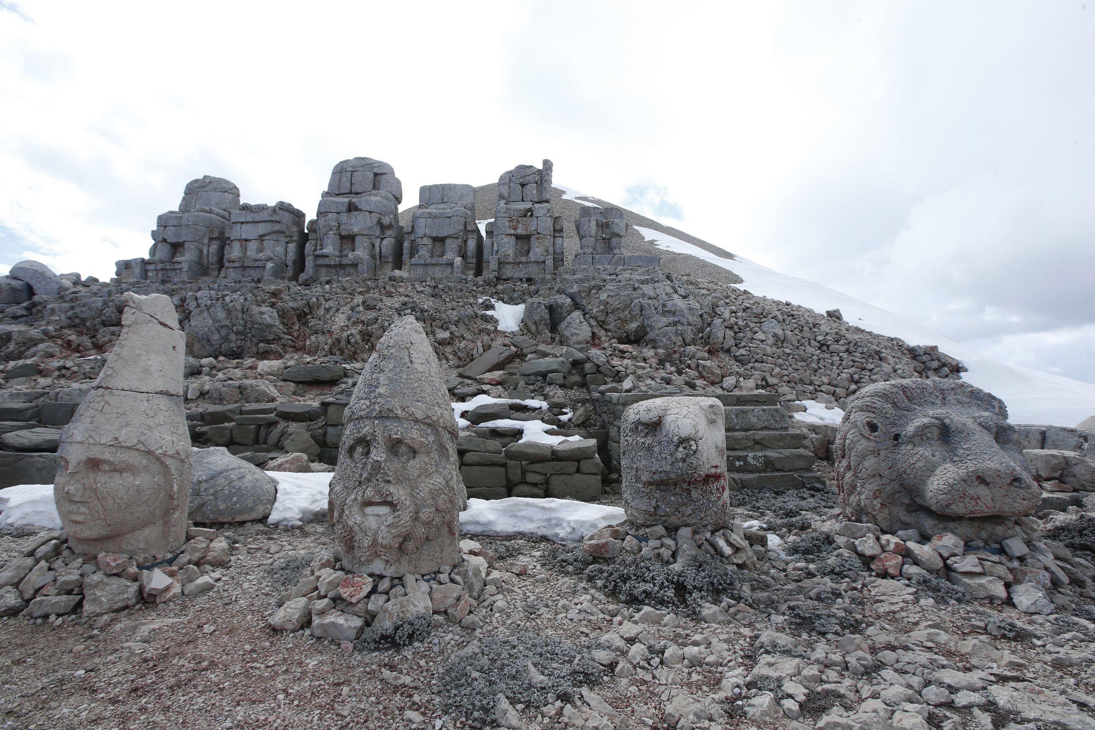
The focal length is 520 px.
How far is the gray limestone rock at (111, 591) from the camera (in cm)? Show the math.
Endpoints: (83, 594), (139, 594)
True size ≈ 35.1 cm
Apparent size = 139 − 83 = 56 px
Distance = focal length × true size / apparent size = 520 × 35.1 / 56 = 325.9 cm
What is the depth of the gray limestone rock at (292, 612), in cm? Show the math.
Endpoints: (273, 629), (307, 599)
True size ≈ 26.4 cm
Apparent size = √((307 − 273)² + (629 − 599)²) = 45 px
Distance = focal length × true size / apparent size = 520 × 26.4 / 45 = 305.1 cm
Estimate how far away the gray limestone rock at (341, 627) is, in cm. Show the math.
Endpoints: (312, 620), (363, 628)
True size ≈ 29.2 cm
Apparent size = √((363 − 312)² + (628 − 620)²) = 52 px
Distance = focal length × true size / apparent size = 520 × 29.2 / 52 = 292.0 cm
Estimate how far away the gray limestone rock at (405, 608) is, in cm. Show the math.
Endpoints: (373, 621), (431, 606)
True size ≈ 34.4 cm
Apparent size = √((431 − 373)² + (621 − 606)²) = 60 px
Distance = focal length × true size / apparent size = 520 × 34.4 / 60 = 298.1 cm
